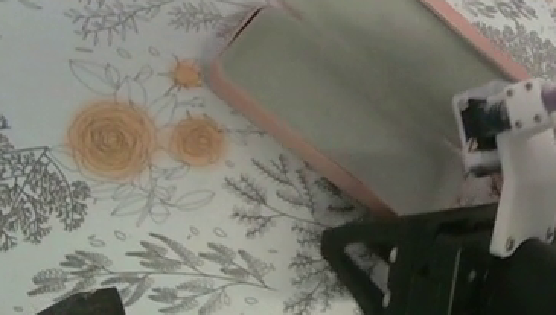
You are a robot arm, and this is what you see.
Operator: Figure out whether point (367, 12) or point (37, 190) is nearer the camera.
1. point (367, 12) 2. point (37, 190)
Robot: 2
